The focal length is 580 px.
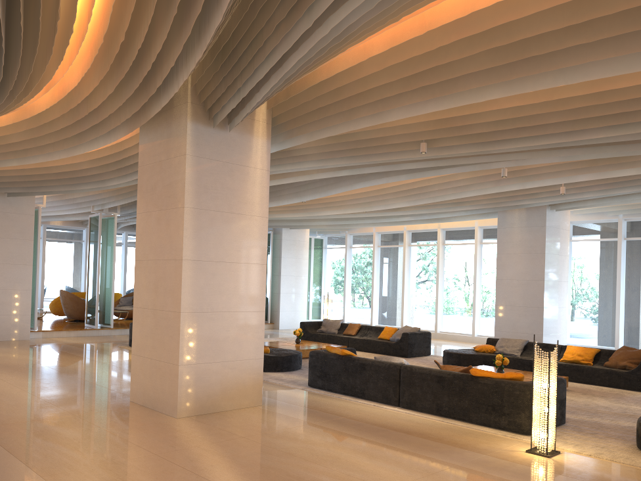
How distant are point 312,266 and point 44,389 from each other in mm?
13978

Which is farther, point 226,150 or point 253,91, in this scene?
point 226,150

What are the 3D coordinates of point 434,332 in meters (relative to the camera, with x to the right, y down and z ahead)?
(3.61, 2.92, 18.21)

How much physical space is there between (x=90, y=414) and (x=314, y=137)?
14.4ft

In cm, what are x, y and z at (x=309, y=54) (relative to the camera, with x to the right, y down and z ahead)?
(-10, -160, 515)

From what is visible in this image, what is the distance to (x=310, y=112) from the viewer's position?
7.43 meters

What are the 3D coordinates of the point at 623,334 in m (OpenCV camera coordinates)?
(7.60, 2.34, 14.26)

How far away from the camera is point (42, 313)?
22.0 metres

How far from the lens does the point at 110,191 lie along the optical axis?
14.9 metres

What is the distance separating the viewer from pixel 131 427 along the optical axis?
20.8ft

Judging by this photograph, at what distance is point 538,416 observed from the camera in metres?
5.85

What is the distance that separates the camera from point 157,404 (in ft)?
23.5

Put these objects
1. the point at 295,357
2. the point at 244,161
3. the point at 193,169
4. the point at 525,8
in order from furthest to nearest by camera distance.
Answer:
the point at 295,357, the point at 244,161, the point at 193,169, the point at 525,8

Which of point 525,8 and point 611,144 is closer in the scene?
point 525,8

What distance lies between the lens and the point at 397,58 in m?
5.81

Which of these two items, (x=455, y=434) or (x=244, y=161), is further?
(x=244, y=161)

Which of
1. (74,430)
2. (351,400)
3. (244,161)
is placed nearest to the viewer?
(74,430)

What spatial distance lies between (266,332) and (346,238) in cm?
479

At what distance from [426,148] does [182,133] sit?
10.8ft

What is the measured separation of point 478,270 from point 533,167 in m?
7.74

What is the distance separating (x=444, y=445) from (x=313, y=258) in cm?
1609

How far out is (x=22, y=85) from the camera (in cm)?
693

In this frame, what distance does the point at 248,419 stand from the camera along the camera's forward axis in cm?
685
